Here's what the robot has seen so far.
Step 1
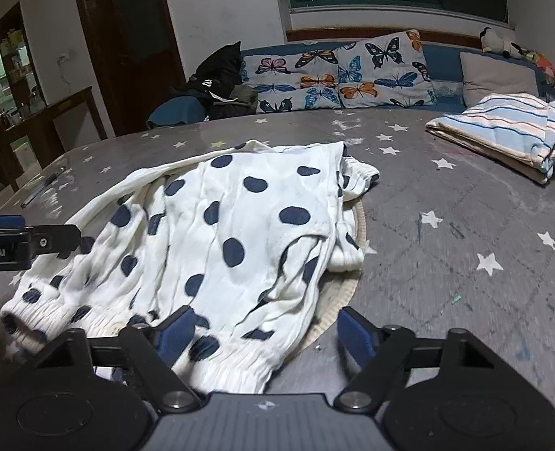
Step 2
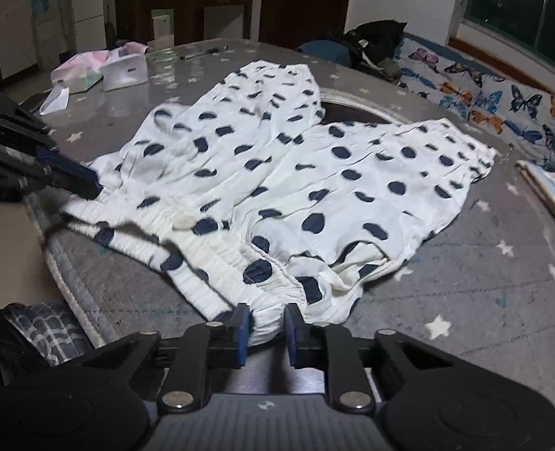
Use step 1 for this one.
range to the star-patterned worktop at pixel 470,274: 18.6 cm
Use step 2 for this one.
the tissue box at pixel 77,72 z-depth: 42.2 cm
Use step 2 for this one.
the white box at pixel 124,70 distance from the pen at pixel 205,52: 25.3 cm
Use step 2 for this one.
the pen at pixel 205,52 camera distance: 62.4 cm
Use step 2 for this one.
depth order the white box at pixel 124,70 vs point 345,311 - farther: the white box at pixel 124,70
